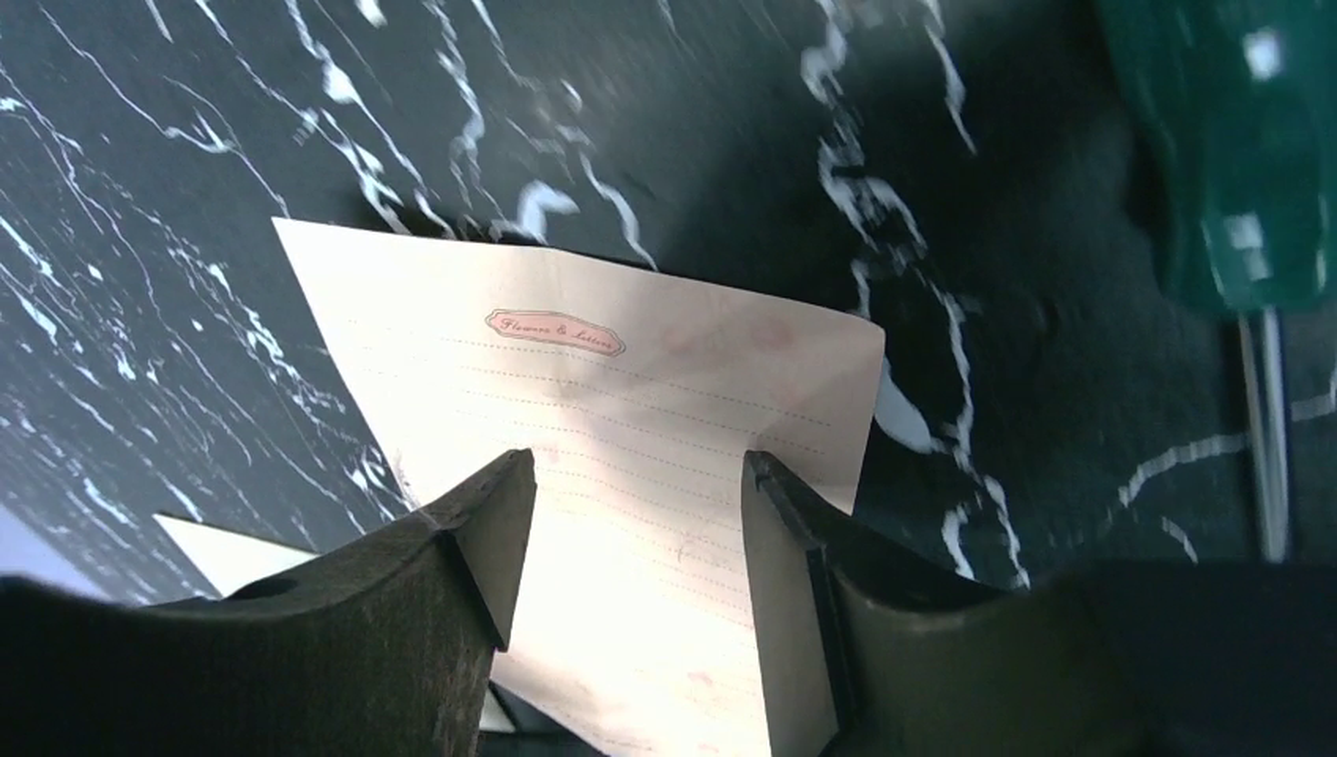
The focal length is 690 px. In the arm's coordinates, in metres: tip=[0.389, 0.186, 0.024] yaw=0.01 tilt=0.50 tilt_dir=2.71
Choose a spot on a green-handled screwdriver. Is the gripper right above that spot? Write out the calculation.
Green-handled screwdriver: pixel (1222, 62)
Going straight down, the gripper lands at: (660, 430)
Error right in the image ≈ 0.071 m
Error up in the image ≈ 0.091 m
Image right, in the arm's axes = (cos(yaw), sin(yaw)) = (cos(0.01), sin(0.01)) = (1.000, 0.010)
Image up, in the arm's axes = (-sin(yaw), cos(yaw)) = (-0.010, 1.000)
Move = error right · image right + error up · image up = 0.071 · (1.000, 0.010) + 0.091 · (-0.010, 1.000) = (0.070, 0.092) m
Goal = tip + move = (0.389, 0.186) + (0.070, 0.092) = (0.459, 0.278) m
Distance to move = √(0.070² + 0.092²) = 0.116 m
Lined up (within 0.02 m)? 0.116 ≥ 0.02, so no
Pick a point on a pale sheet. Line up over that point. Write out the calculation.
Pale sheet: pixel (606, 363)
Going straight down, the gripper lands at: (660, 430)
Error right in the image ≈ -0.013 m
Error up in the image ≈ 0.016 m
Image right, in the arm's axes = (cos(yaw), sin(yaw)) = (cos(0.01), sin(0.01)) = (1.000, 0.010)
Image up, in the arm's axes = (-sin(yaw), cos(yaw)) = (-0.010, 1.000)
Move = error right · image right + error up · image up = -0.013 · (1.000, 0.010) + 0.016 · (-0.010, 1.000) = (-0.013, 0.016) m
Goal = tip + move = (0.389, 0.186) + (-0.013, 0.016) = (0.376, 0.202) m
Distance to move = √((-0.013)² + 0.016²) = 0.021 m
Lined up before the move (within 0.02 m)? 0.021 ≥ 0.02, so no
